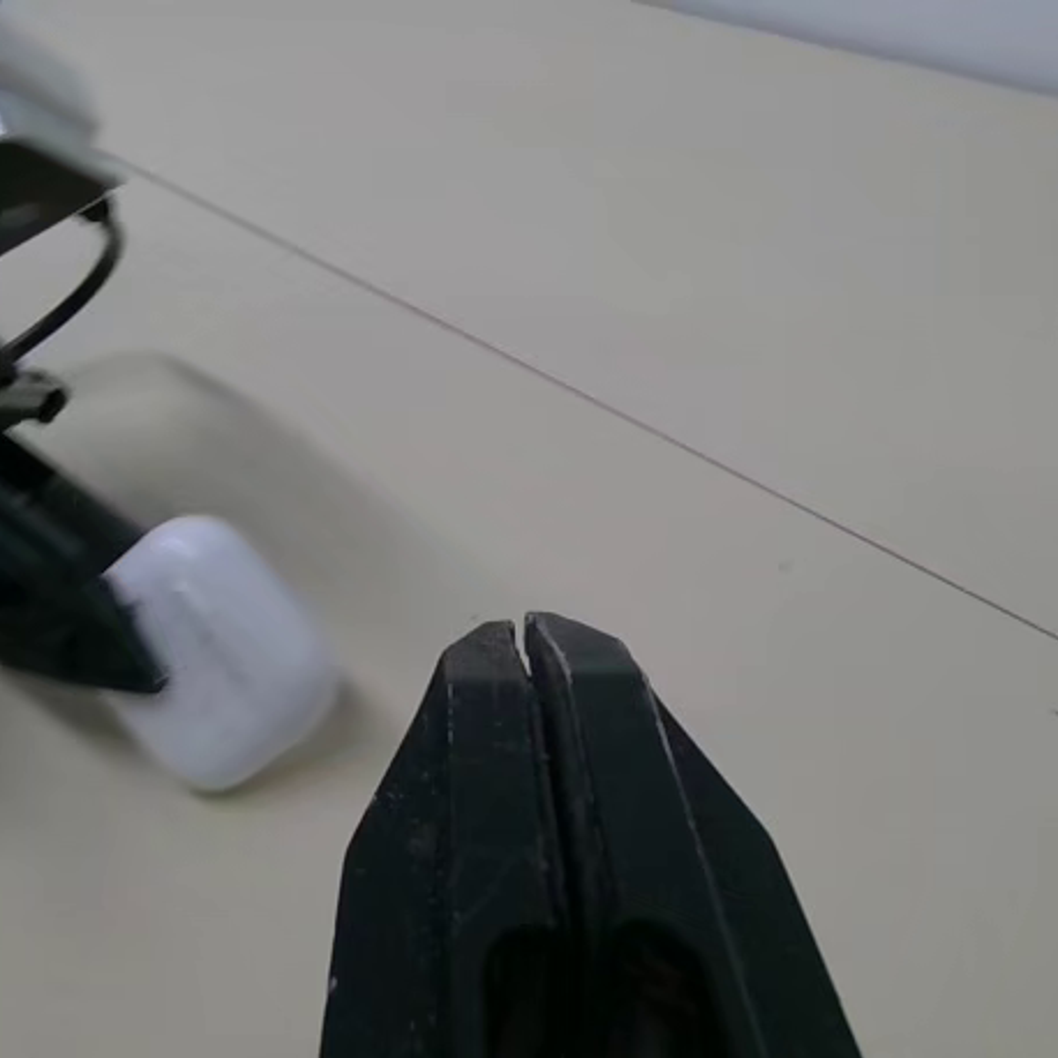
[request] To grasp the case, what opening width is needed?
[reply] 45 mm
